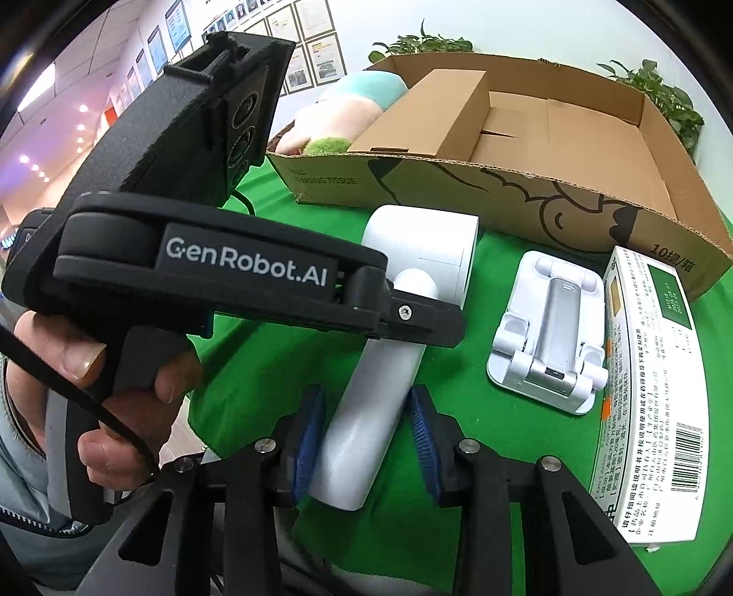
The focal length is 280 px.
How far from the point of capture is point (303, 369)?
17.9cm

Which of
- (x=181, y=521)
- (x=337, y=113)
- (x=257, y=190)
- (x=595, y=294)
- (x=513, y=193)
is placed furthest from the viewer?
(x=257, y=190)

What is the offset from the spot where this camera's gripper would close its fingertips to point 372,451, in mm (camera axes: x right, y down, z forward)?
(1, 18, -23)

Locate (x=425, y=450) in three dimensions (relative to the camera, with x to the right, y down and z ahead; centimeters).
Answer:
(2.0, 4.5, 8.6)

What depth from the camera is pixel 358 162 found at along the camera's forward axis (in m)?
0.202

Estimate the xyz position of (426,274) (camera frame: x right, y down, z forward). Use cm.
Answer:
(2.8, -2.0, 12.9)

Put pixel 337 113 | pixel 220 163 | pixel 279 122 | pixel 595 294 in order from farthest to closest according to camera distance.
1. pixel 279 122
2. pixel 337 113
3. pixel 595 294
4. pixel 220 163

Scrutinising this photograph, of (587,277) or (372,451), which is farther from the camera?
(587,277)

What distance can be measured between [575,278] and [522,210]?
0.063 meters

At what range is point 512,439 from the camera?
12.0cm

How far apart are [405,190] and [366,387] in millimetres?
165

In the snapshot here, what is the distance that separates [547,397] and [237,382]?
0.646ft

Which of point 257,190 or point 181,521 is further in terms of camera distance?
point 257,190

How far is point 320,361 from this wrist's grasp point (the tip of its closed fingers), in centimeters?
6.0

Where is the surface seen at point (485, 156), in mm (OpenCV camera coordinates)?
(137, -186, 268)

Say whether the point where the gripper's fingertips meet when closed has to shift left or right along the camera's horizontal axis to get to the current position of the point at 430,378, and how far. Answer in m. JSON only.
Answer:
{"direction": "right", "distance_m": 0.034}

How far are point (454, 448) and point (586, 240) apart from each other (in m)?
0.177

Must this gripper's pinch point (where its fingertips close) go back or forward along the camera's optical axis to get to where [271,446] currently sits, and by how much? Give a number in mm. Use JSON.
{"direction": "back", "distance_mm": 52}

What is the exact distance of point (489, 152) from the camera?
0.270 m

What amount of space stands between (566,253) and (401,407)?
0.175m

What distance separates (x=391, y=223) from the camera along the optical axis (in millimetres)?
137

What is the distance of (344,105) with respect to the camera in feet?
0.796

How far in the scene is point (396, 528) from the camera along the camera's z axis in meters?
0.109

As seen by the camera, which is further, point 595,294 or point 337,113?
point 337,113

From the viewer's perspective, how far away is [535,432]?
118 mm

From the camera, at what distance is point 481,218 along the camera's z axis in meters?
0.197

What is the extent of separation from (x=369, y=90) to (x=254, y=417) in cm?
34.8
